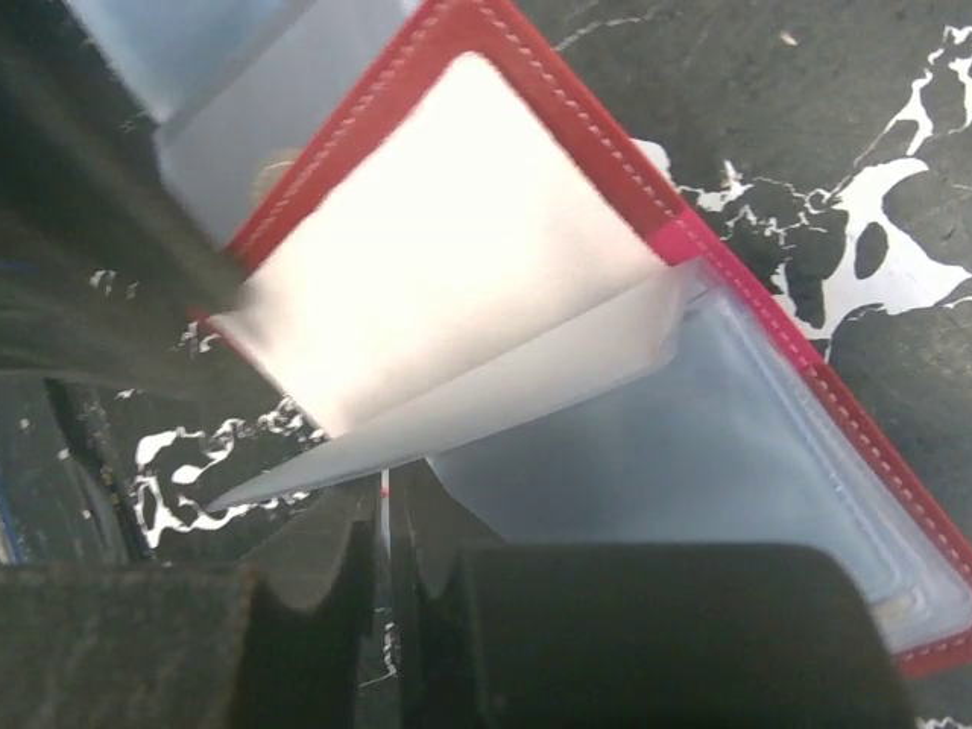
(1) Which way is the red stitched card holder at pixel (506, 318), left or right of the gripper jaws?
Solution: right
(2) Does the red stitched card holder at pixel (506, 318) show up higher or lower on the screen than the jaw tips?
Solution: higher
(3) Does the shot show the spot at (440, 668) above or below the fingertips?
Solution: below
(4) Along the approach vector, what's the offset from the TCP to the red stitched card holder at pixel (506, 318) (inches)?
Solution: around 0.8 inches
